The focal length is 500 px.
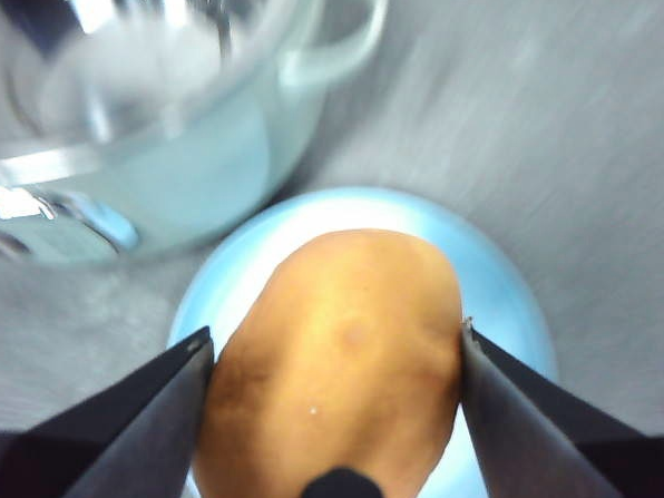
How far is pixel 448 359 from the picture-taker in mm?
115

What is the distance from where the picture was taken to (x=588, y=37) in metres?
0.348

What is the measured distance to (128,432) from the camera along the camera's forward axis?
0.084m

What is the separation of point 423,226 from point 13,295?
24.4 cm

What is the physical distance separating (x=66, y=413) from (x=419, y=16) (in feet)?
1.140

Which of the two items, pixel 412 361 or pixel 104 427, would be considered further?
pixel 412 361

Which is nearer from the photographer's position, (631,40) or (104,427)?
(104,427)

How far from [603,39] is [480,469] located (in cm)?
34.2

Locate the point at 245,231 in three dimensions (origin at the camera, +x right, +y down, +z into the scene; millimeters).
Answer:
(-49, -10, 283)

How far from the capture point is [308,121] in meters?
0.274

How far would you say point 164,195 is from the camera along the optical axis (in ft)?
0.724

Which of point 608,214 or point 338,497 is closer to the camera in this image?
point 338,497

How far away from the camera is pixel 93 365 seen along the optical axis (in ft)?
0.939

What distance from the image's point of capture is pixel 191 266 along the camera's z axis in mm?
303

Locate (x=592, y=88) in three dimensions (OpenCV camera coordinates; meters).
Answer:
(0.174, -0.108, 0.337)

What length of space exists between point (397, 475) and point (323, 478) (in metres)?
0.018

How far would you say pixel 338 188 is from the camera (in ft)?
1.038
